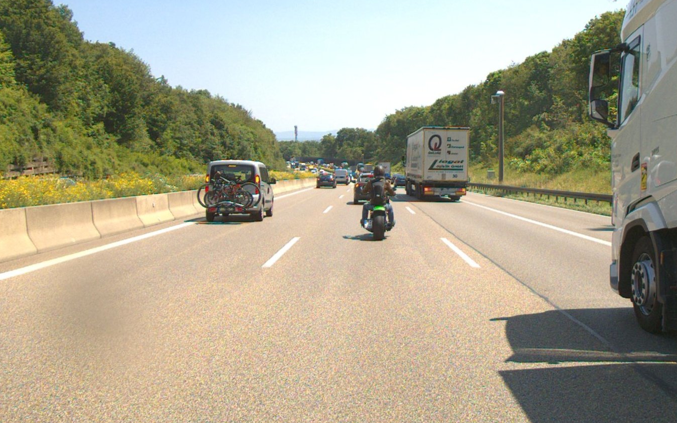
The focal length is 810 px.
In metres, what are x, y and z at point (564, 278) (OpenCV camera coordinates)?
(3.38, 0.96, 11.96)

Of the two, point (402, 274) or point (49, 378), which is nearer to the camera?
point (49, 378)

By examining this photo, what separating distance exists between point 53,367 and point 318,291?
4.58m

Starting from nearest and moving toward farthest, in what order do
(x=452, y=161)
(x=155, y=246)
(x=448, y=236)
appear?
(x=155, y=246) → (x=448, y=236) → (x=452, y=161)

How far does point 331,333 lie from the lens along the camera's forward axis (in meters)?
7.87

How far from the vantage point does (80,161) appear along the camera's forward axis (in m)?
80.2

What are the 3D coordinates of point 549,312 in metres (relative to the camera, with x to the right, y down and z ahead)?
(2.35, 1.08, 8.95)

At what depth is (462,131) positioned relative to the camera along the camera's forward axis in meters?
43.7

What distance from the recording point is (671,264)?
7416mm

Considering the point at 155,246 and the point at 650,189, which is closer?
the point at 650,189

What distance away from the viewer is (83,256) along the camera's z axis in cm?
1504

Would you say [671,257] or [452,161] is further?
[452,161]

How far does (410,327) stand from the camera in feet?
27.4

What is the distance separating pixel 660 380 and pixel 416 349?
2.04 m

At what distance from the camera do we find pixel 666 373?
6220 millimetres

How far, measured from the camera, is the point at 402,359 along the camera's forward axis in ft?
22.0

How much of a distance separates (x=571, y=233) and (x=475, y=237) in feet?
10.8

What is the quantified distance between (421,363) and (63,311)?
15.1 ft

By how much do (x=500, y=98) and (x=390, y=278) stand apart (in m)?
61.2

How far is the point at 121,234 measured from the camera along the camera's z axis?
20080 mm

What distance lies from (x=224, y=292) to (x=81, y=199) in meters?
10.0

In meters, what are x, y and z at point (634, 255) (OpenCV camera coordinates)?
(3.08, 0.44, 8.30)

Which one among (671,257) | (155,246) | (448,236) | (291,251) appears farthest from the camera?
(448,236)
